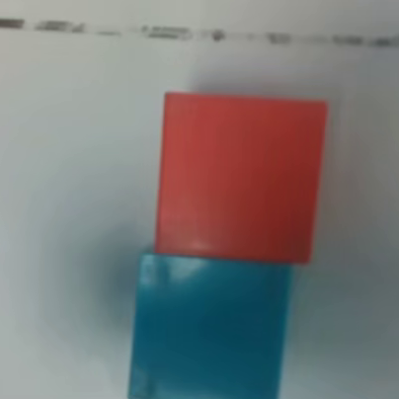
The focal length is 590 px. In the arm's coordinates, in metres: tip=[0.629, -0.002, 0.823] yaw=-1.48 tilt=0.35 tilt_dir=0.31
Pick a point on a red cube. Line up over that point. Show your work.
Red cube: at (238, 177)
Where the gripper would land: (229, 319)
Offset right in the picture ≈ 0.003 m
Offset up in the picture ≈ 0.046 m
Picture right, in the arm's axes = (cos(yaw), sin(yaw)) = (cos(-1.48), sin(-1.48)) = (0.091, -0.996)
Picture up, in the arm's axes = (-sin(yaw), cos(yaw)) = (0.996, 0.091)
Move = offset right × picture right + offset up × picture up = 0.003 × (0.091, -0.996) + 0.046 × (0.996, 0.091) = (0.046, 0.001) m
Goal = tip + move = (0.629, -0.002) + (0.046, 0.001) = (0.675, -0.001) m
Length of the move = √(0.046² + 0.001²) = 0.046 m
Lined up before the move (within 0.02 m)? 0.046 ≥ 0.02, so no
